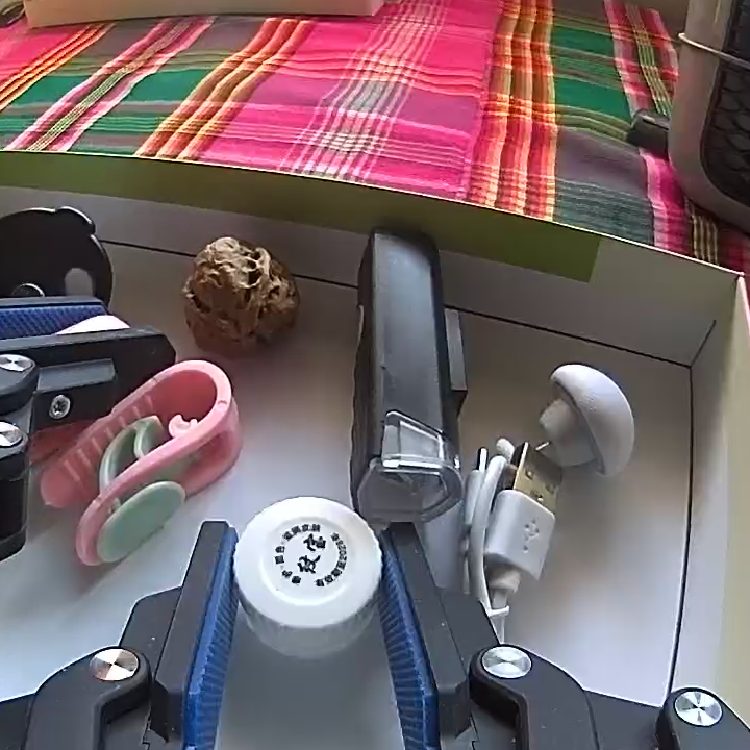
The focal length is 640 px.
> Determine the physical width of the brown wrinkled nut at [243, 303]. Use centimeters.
Around 2.7cm, I'd say.
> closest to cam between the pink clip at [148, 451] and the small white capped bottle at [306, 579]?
Going with the small white capped bottle.
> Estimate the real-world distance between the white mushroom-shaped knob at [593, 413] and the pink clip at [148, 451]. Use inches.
approx 3.7in
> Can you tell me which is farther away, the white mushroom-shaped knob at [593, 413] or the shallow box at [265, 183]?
The shallow box sits farther back.
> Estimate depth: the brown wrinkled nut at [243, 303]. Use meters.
It's about 0.149m away.
